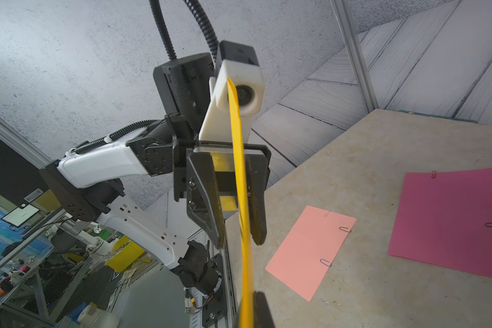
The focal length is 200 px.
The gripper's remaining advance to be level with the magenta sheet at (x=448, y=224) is 23cm.
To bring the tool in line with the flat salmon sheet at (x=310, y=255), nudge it right.
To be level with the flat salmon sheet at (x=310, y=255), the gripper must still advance 29cm.
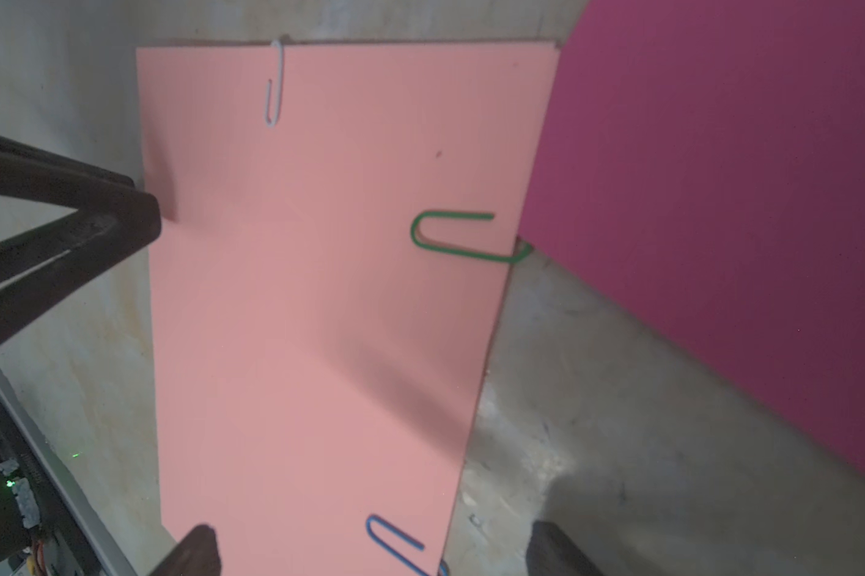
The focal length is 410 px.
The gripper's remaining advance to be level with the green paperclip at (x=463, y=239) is 3cm.
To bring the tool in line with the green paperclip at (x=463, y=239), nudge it right.
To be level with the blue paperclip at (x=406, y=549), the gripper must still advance 2cm.
